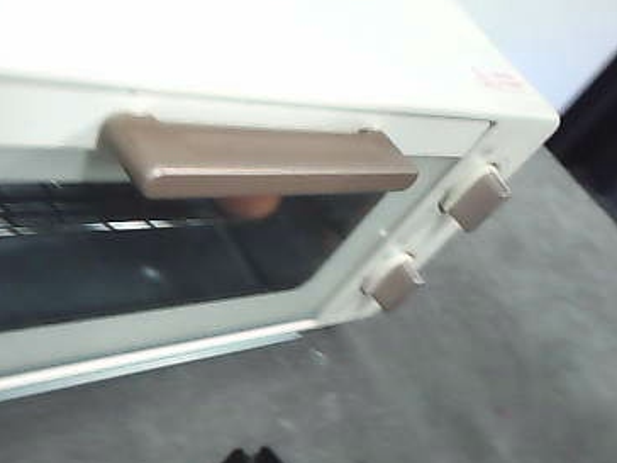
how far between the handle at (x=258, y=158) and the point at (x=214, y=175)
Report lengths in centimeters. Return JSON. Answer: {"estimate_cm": 2.4}
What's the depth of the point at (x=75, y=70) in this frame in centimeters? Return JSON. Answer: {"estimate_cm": 21.3}
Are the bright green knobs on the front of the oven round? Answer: The knobs aren't bright green or round; they are brownish and look blocky.
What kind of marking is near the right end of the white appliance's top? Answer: There is a small, faint reddish marking that is too blurry to read.
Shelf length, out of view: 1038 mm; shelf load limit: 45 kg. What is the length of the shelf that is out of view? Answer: The shelf is given as 1038 mm long.
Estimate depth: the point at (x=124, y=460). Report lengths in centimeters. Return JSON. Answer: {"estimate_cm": 37.3}
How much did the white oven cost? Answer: The photo can't show what the oven cost, so I can't tell.
